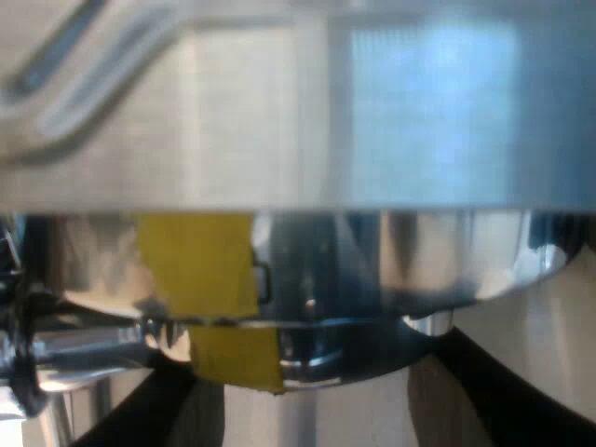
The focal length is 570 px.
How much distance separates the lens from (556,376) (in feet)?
0.575

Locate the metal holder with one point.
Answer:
[354,349]
